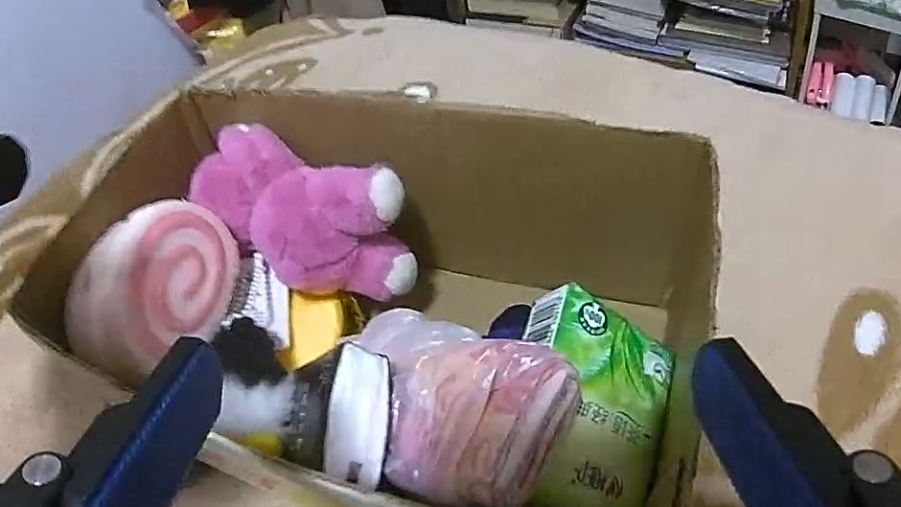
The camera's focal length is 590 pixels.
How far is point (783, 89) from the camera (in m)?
0.960
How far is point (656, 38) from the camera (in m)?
1.042
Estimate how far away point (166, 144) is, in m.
0.261
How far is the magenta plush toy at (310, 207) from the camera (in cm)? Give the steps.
Real size: about 5.3 cm
Endpoints: (285, 283), (324, 166)
Apparent size = sqrt((324 - 285)^2 + (283 - 166)^2) = 123 px
Depth = focal length * real size / apparent size = 590 * 5.3 / 123 = 25.4 cm
